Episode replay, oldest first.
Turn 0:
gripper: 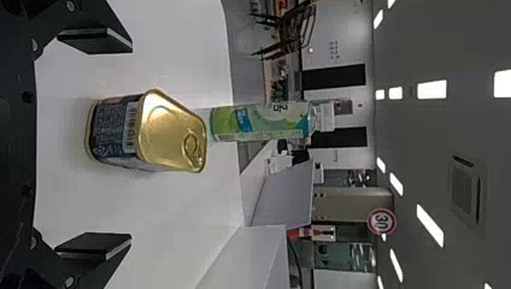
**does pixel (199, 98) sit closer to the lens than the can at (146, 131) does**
no

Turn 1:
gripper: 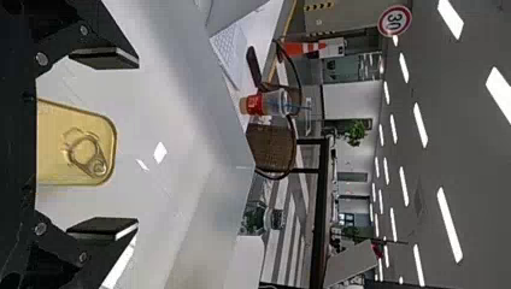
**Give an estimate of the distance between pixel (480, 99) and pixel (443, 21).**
2.10 m

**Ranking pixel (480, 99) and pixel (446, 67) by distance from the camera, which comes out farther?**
pixel (446, 67)

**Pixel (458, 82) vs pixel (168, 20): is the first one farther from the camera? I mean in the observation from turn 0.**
yes

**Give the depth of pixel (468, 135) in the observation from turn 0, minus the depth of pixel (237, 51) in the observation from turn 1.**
2.49 m

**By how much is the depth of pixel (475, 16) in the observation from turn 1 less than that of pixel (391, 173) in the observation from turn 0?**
4.39 m

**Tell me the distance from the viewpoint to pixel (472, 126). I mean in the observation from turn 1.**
3.50 m

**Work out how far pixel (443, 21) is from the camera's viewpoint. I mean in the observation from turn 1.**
4.61 m

